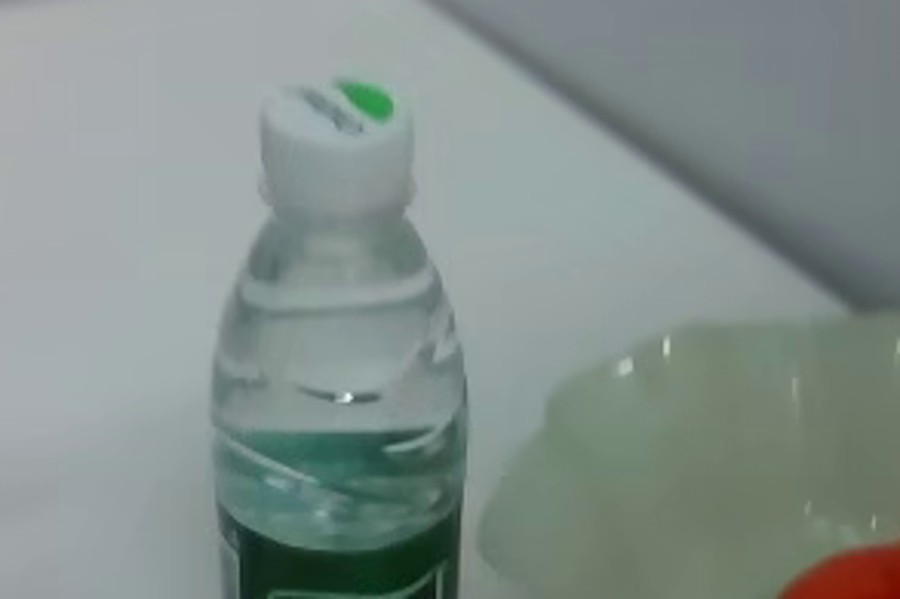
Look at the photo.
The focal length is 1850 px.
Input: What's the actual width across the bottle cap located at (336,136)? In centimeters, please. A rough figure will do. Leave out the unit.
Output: 3
